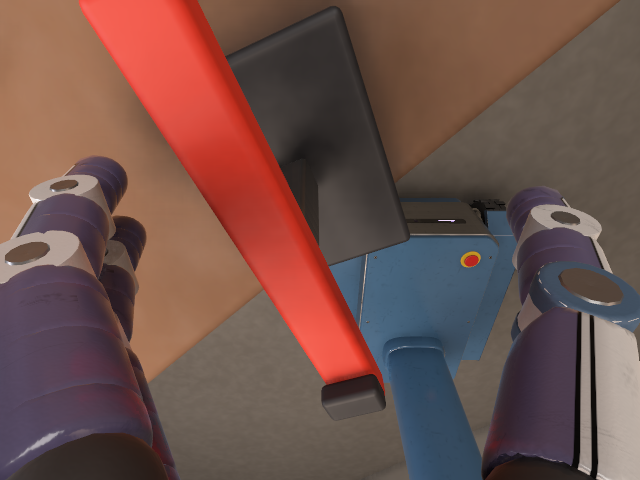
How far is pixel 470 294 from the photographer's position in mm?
924

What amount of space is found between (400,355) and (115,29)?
100.4cm

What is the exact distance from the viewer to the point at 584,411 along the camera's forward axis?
0.173 ft

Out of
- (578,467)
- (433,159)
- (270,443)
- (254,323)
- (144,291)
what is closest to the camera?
(578,467)

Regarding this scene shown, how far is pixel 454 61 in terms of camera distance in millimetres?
134

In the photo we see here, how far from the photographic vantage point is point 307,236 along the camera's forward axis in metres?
0.093

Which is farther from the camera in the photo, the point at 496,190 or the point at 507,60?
the point at 496,190

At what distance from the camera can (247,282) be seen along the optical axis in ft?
0.638

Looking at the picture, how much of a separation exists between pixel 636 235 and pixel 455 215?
0.724m

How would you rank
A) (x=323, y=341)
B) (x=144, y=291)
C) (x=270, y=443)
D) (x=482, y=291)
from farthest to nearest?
(x=270, y=443) → (x=482, y=291) → (x=144, y=291) → (x=323, y=341)

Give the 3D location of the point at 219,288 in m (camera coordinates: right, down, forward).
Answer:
(-0.056, 0.027, 0.197)

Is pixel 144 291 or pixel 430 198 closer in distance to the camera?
pixel 144 291

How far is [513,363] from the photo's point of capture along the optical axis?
68 millimetres

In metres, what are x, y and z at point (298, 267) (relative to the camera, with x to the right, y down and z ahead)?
(-0.006, 0.007, 0.093)

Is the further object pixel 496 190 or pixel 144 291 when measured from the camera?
pixel 496 190

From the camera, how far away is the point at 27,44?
12.9cm

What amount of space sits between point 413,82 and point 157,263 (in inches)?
5.94

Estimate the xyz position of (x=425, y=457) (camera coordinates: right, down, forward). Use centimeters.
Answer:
(22.3, 45.9, 74.6)

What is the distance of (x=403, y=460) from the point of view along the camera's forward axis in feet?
6.544

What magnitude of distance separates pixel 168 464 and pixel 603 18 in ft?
3.769

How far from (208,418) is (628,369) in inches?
77.34

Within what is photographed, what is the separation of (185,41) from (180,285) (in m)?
0.154

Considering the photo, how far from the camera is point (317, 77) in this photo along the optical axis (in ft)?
0.409
